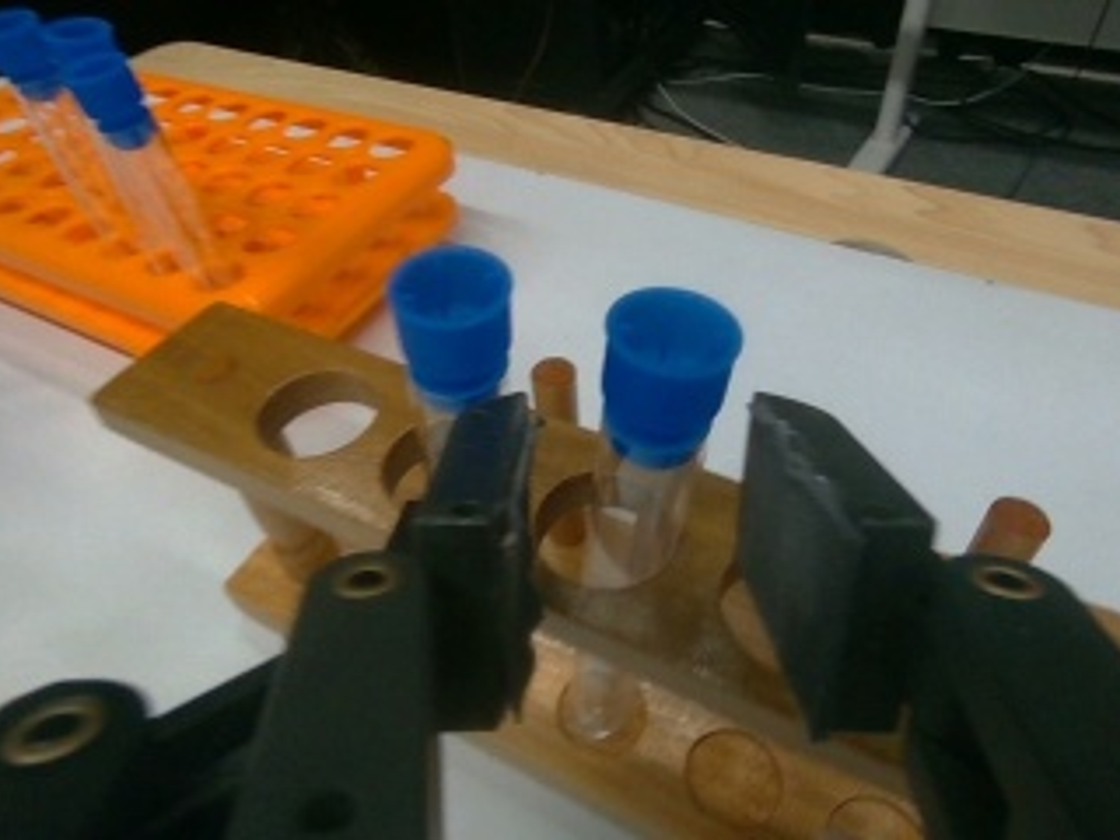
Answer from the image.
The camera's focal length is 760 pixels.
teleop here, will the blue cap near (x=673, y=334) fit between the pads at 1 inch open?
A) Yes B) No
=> A
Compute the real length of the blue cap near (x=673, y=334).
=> 0.9 inches
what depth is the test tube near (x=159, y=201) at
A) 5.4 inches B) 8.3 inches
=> B
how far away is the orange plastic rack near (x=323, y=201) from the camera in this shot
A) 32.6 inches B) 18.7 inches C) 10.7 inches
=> C
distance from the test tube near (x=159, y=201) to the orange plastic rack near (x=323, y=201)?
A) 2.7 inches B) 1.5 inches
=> A
